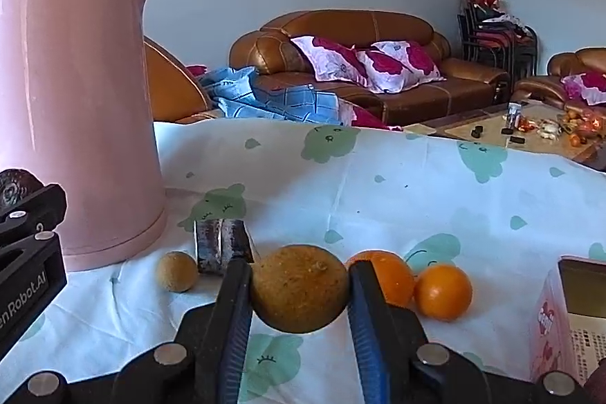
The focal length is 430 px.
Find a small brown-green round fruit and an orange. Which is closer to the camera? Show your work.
Small brown-green round fruit: pixel (300, 287), depth ~ 10.7 cm
Orange: pixel (396, 278), depth ~ 23.6 cm
Compare the depths: 10.7 < 23.6
Answer: small brown-green round fruit
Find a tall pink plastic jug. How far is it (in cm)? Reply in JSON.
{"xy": [58, 6], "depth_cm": 22.2}
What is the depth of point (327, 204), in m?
0.34
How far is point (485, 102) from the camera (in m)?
3.03
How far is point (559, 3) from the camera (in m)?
3.45
